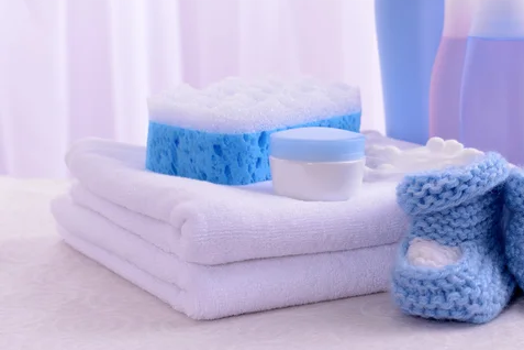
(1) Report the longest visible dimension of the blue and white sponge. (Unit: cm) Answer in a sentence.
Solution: Measured end to end, the blue and white sponge is approximately 13 centimetres.
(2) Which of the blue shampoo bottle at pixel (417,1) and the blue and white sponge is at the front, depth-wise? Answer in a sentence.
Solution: Of the blue and white sponge and the blue shampoo bottle at pixel (417,1), the one nearer the lens is the blue and white sponge.
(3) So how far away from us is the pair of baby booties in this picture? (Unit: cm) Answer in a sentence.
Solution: The z-distance from the camera to the pair of baby booties is 88 centimetres.
